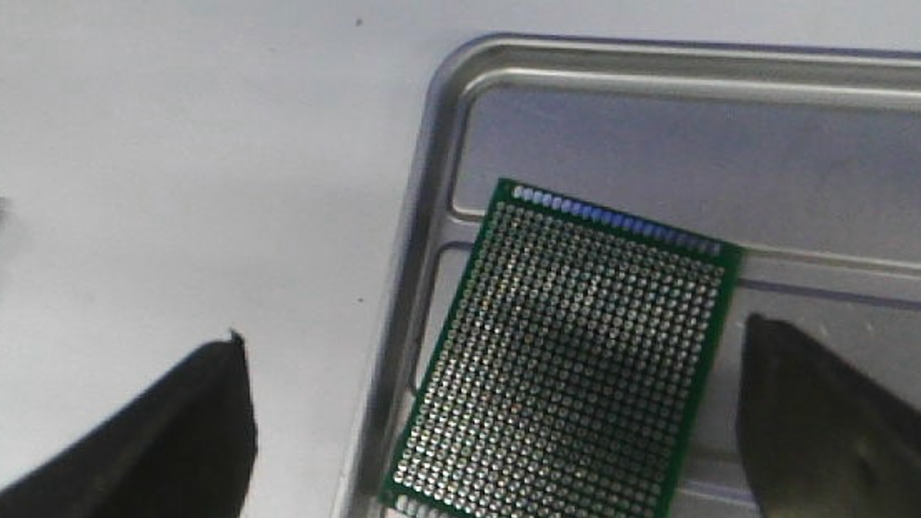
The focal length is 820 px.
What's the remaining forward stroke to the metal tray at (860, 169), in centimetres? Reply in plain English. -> Along the gripper's pointing direction, the metal tray lies ahead of the fingertips by 8.0cm.
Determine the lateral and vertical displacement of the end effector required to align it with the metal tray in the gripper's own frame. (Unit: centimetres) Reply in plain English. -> Centering the claw on the metal tray means moving it 8.4cm to the right and 0.4cm up.
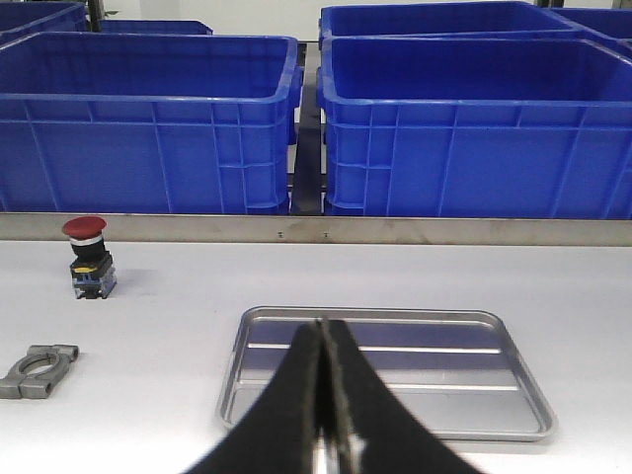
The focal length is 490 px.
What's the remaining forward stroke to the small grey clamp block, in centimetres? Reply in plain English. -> Along the gripper's pointing direction, the small grey clamp block lies ahead of the fingertips by 20.0cm.
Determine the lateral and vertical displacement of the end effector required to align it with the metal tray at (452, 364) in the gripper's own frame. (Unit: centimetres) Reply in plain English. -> Centering the claw on the metal tray means moving it 11.0cm to the right and 17.7cm down.
